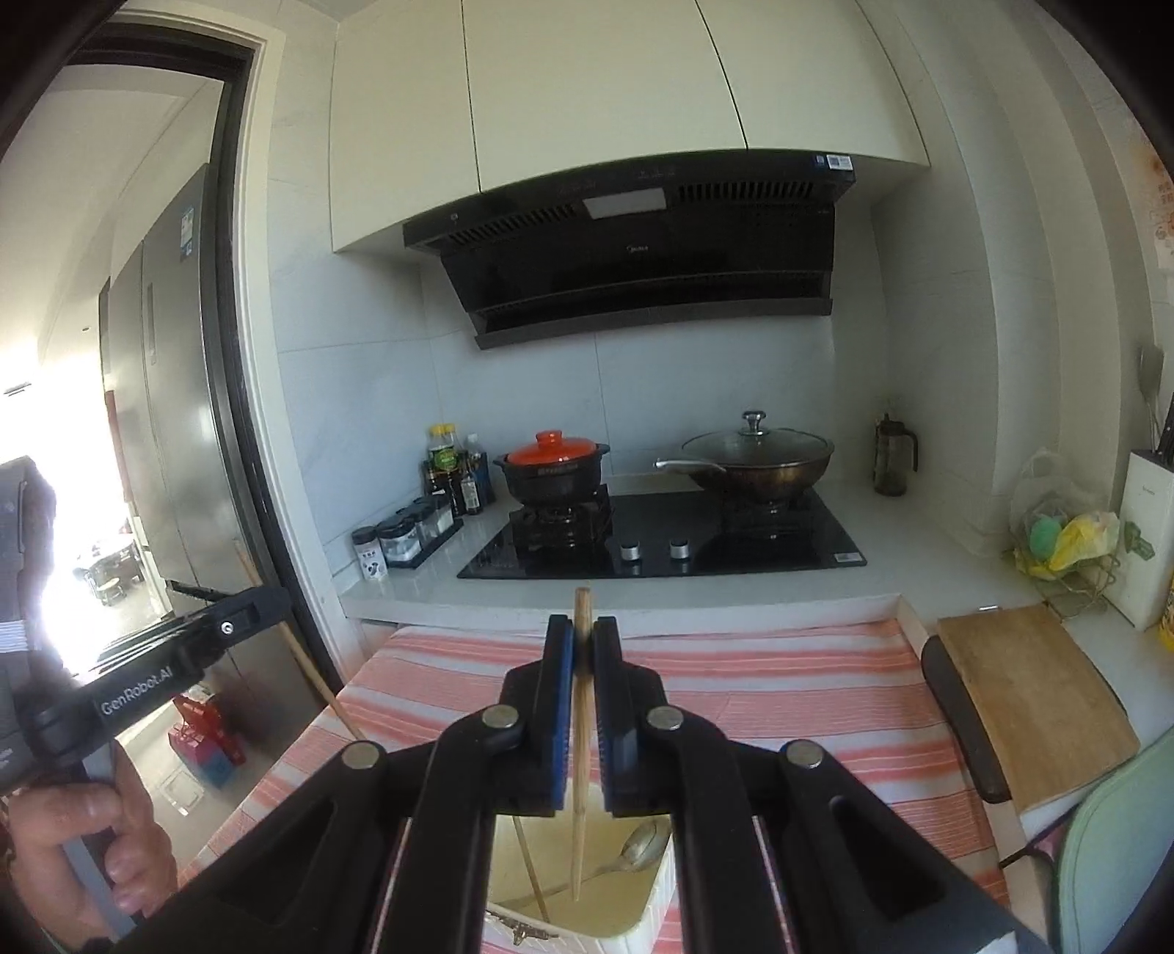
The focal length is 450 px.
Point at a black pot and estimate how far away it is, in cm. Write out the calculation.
Location: (569, 481)
Endpoints: (506, 484), (601, 472)
Apparent span = √((601 - 506)² + (484 - 472)²) = 96 px
Actual span ≈ 20.1 cm
Depth = focal length · actual span / apparent span = 450 · 20.1 / 96 = 94.2 cm
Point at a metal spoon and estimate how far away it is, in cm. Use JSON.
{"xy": [646, 842], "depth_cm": 26.7}
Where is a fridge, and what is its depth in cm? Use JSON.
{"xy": [210, 548], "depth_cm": 84.7}
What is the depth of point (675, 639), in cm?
65.9
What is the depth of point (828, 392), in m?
1.00
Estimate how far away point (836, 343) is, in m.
0.96
